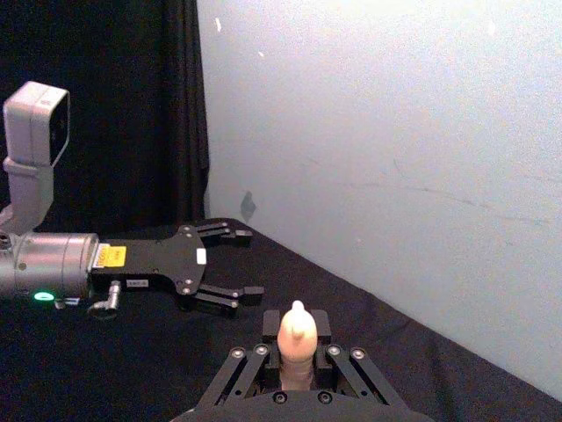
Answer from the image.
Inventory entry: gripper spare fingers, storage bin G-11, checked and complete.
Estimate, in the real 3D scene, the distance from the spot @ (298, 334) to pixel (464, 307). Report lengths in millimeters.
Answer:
368
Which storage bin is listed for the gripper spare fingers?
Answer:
The spare fingers are listed in storage bin G-11.
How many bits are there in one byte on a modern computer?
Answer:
Eight bits.
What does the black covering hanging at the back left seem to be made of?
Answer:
Fabric.
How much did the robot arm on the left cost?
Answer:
Can't tell from the photo.
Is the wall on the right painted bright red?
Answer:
No, the wall is a pale grey-blue colour.
